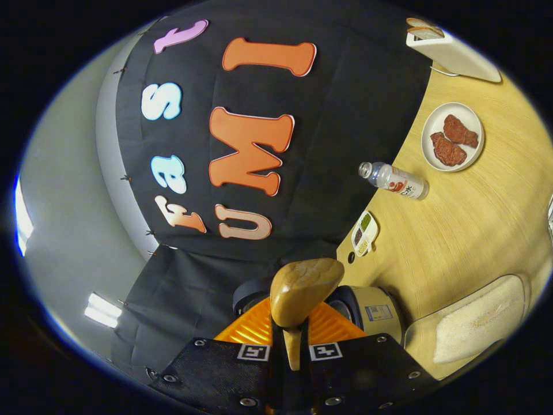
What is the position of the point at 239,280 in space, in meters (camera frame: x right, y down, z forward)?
(-0.229, 0.506, 1.032)

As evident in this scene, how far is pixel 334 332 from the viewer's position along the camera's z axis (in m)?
0.08

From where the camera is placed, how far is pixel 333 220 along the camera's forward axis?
82.1cm

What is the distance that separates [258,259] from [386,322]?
0.97m

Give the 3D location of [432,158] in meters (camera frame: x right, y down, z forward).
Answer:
(0.382, -0.140, 0.317)

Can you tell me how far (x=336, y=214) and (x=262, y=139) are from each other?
47.7cm

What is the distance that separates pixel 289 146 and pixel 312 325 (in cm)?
60.8

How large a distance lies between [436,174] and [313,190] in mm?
469

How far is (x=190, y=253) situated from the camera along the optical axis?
3.890ft

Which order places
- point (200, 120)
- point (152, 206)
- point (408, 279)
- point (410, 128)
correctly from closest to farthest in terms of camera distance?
1. point (408, 279)
2. point (410, 128)
3. point (200, 120)
4. point (152, 206)

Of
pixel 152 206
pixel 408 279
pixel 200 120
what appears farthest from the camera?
pixel 152 206

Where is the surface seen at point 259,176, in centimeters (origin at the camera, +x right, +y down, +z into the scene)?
(-6.7, -13.9, 71.0)

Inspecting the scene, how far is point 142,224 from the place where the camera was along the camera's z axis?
1186 mm

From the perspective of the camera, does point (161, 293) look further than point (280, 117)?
Yes

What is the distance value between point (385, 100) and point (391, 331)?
687mm

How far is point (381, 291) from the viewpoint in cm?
32.0

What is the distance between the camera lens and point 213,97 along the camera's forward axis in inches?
19.81

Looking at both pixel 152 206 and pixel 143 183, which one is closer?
pixel 143 183

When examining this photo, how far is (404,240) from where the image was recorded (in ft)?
1.37

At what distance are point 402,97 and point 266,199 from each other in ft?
2.30

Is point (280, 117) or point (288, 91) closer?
point (288, 91)

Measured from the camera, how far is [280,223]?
88.5 centimetres

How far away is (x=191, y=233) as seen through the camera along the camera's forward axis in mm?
1069
